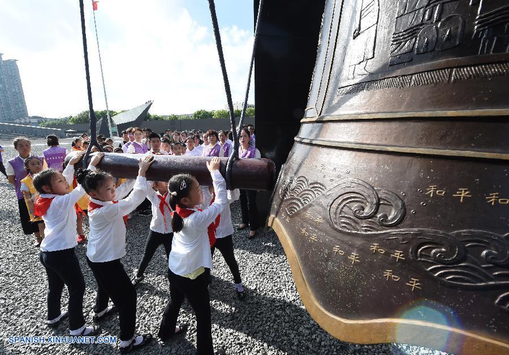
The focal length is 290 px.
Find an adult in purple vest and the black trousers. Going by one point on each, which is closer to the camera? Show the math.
Adult in purple vest: at (249, 194), depth ≈ 353.0 cm
Black trousers: at (61, 277), depth ≈ 214.0 cm
Comparison: 214.0 < 353.0
Answer: black trousers
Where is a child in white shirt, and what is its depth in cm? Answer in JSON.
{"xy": [62, 246], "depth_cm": 210.5}
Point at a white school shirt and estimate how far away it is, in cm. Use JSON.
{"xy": [197, 234], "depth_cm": 184.4}
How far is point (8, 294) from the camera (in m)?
2.705
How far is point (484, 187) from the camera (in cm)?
78.1
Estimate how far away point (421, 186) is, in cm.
84.3
